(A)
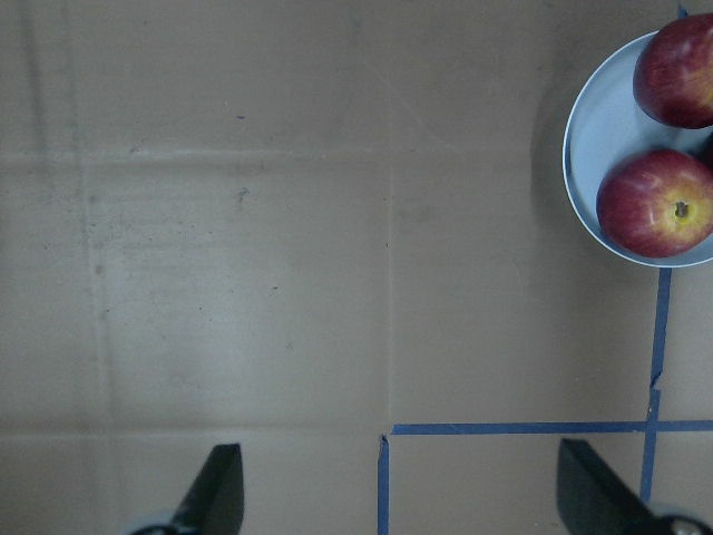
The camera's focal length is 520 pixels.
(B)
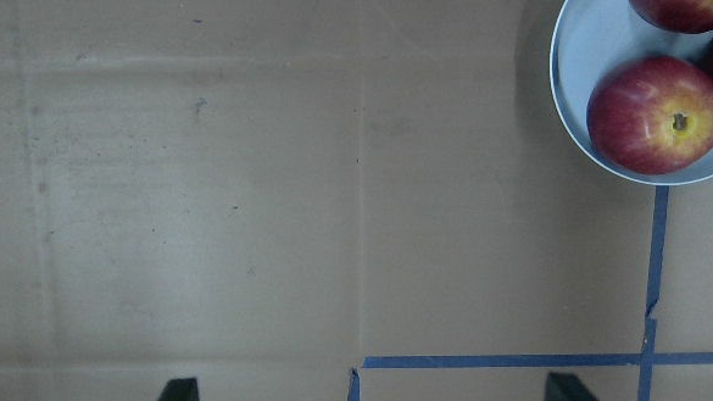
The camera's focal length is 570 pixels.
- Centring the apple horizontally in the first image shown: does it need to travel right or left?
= left
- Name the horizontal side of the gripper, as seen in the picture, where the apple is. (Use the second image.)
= right
